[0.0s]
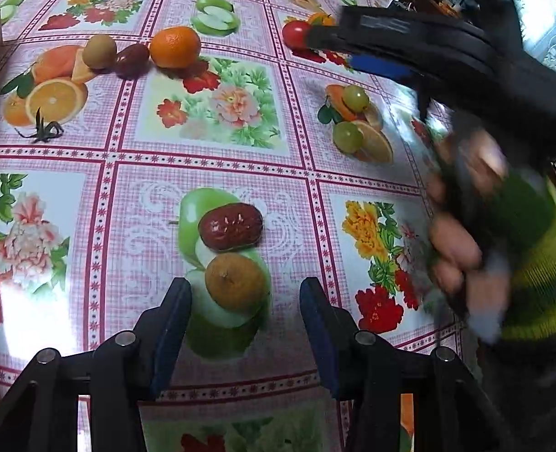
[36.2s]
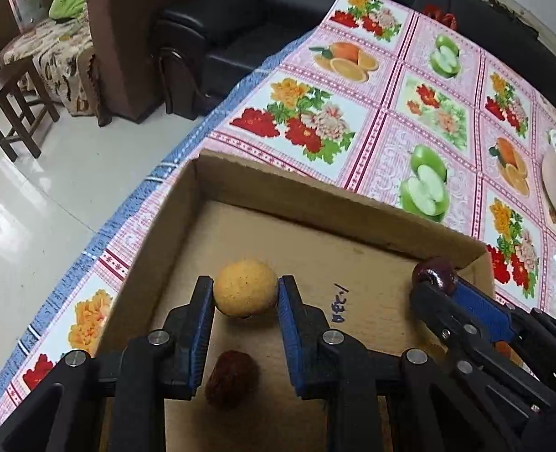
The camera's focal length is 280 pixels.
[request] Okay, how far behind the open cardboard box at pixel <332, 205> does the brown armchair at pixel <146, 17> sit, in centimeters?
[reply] 65.6
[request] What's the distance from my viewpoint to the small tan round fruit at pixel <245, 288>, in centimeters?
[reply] 10.7
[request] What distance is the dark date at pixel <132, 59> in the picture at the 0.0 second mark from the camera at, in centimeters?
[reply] 14.3
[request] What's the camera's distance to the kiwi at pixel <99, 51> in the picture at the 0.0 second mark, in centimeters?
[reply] 13.1
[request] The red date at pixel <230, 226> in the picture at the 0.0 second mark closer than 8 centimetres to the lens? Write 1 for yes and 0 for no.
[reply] 0
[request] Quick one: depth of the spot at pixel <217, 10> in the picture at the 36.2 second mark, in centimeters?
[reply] 87.3
